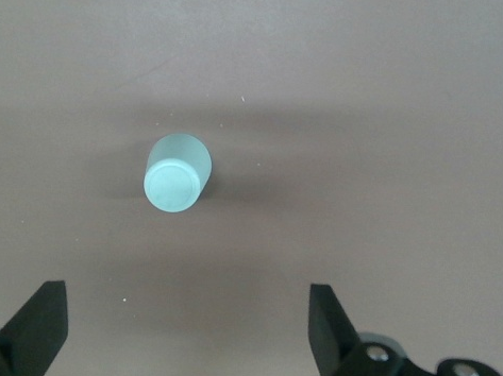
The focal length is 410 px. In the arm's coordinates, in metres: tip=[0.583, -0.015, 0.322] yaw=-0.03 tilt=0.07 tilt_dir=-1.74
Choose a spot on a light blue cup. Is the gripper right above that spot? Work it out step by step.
Light blue cup: pixel (180, 163)
Where the gripper would land: (210, 142)
Offset right in the image ≈ -0.028 m
Offset up in the image ≈ -0.005 m
Image right, in the arm's axes = (cos(yaw), sin(yaw)) = (cos(-0.03), sin(-0.03)) = (1.000, -0.030)
Image up, in the arm's axes = (-sin(yaw), cos(yaw)) = (0.030, 1.000)
Move = offset right · image right + offset up · image up = -0.028 · (1.000, -0.030) + (-0.005) · (0.030, 1.000) = (-0.028, -0.004) m
Goal = tip + move = (0.583, -0.015) + (-0.028, -0.004) = (0.555, -0.019) m
Length of the move = √((-0.028)² + (-0.004)²) = 0.028 m
Lined up (within 0.02 m)? 0.028 ≥ 0.02, so no
